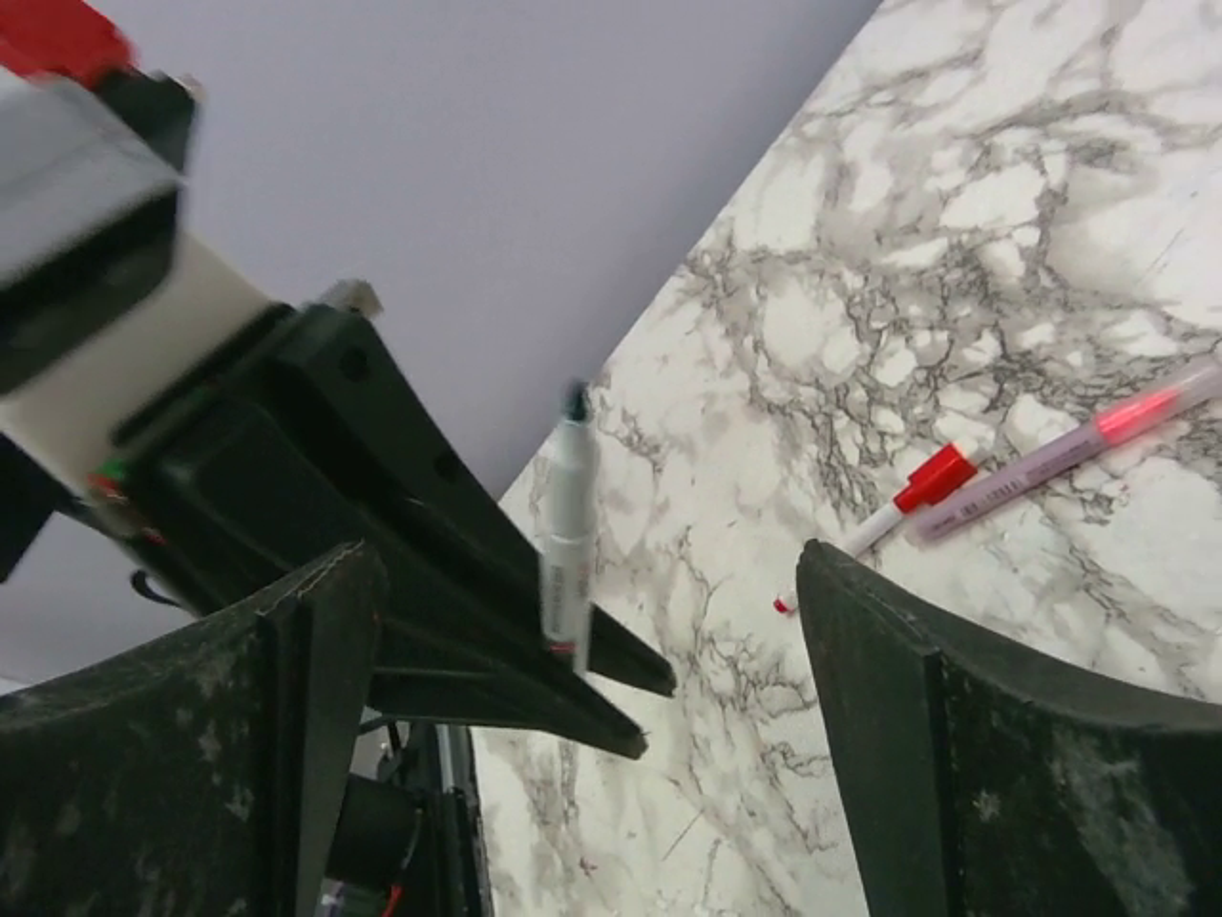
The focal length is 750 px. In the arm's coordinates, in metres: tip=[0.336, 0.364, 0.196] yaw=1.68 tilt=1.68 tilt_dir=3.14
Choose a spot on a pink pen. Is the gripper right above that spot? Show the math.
Pink pen: at (978, 505)
Where the gripper would land: (1023, 823)
Offset right in the picture ≈ 0.035 m, after correcting for the viewing angle (in raw pixels, the point is left of the landing spot)
Offset up in the picture ≈ 0.106 m
Picture right, in the arm's axes = (cos(yaw), sin(yaw)) = (cos(1.68), sin(1.68)) = (-0.109, 0.994)
Picture up, in the arm's axes = (-sin(yaw), cos(yaw)) = (-0.994, -0.109)
Move = offset right * picture right + offset up * picture up = 0.035 * (-0.109, 0.994) + 0.106 * (-0.994, -0.109) = (-0.109, 0.023) m
New position = tip + move = (0.336, 0.364) + (-0.109, 0.023) = (0.227, 0.387) m
Distance to move = sqrt((-0.109)^2 + 0.023^2) = 0.111 m
Lined up (within 0.02 m)? 0.111 >= 0.02, so no
